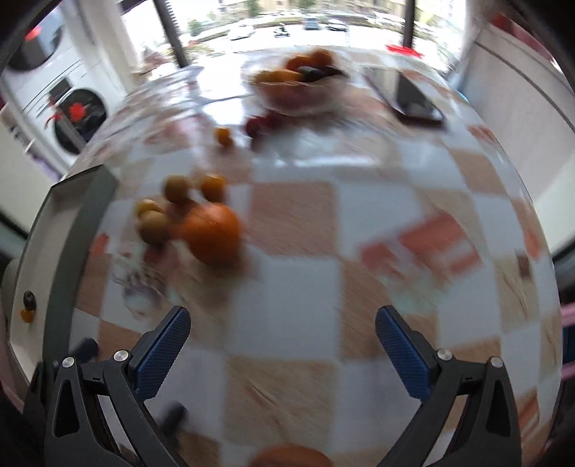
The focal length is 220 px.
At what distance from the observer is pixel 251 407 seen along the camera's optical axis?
10.4 cm

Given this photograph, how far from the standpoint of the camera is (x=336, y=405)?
0.10 meters

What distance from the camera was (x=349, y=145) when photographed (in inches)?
7.06

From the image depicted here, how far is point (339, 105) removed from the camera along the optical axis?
21.1 cm

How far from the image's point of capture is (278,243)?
14.7 centimetres

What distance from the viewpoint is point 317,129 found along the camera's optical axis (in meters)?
0.20

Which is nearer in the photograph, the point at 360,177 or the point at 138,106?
the point at 360,177

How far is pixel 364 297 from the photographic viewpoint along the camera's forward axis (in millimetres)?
124

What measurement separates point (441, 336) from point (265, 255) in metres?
0.13

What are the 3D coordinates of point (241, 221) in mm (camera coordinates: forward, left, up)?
(159, 29, 18)

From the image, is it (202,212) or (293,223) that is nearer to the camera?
(202,212)

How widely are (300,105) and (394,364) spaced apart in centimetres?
22.9

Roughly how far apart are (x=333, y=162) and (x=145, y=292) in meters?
0.18

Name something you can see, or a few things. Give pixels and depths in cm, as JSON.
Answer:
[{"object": "orange", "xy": [212, 235], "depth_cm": 12.4}]

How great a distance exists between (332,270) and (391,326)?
5.4cm

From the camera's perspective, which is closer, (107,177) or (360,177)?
(360,177)

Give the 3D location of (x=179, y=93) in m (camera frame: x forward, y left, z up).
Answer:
(0.302, 0.187, 0.280)

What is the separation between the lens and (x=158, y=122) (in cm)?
26.1
